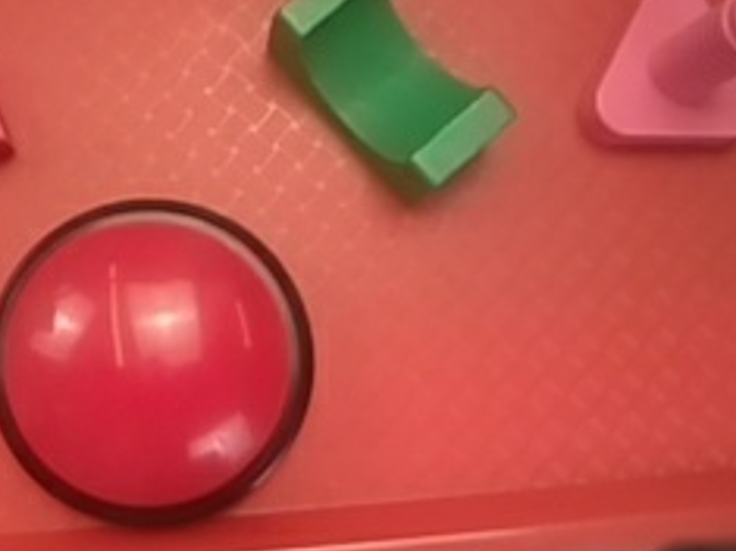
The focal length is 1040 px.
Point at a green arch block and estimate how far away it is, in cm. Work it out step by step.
Location: (389, 67)
Opposite edges: (336, 123), (419, 47)
Size in the image = sqrt((419 - 336)**2 + (123 - 47)**2) = 113 px
True size ~ 3.1 cm
Depth = focal length * true size / size in the image = 1040 * 3.1 / 113 = 28.5 cm
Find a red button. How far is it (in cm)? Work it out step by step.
Location: (151, 355)
Opposite edges: (44, 487), (251, 239)
Size in the image = sqrt((251 - 44)**2 + (487 - 239)**2) = 323 px
True size ~ 8.1 cm
Depth = focal length * true size / size in the image = 1040 * 8.1 / 323 = 26.1 cm
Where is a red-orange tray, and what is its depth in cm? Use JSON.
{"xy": [656, 389], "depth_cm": 28.9}
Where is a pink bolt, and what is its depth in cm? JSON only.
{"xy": [693, 67], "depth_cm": 27.1}
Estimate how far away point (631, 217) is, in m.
0.291
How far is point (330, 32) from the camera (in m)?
0.270
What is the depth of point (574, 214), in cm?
29.1
